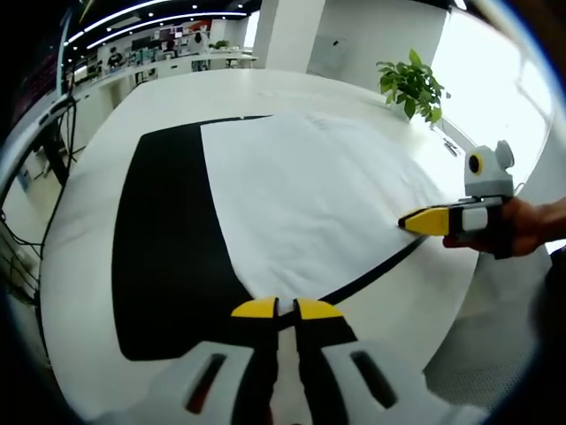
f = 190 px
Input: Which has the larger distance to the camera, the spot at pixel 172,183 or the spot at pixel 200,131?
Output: The spot at pixel 200,131.
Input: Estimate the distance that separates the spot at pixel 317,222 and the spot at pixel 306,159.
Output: About 9.9cm.
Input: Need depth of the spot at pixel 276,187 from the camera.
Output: About 19.4cm.
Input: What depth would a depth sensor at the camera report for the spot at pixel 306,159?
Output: About 23.4cm.
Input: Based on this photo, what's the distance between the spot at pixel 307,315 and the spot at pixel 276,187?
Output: About 13.5cm.
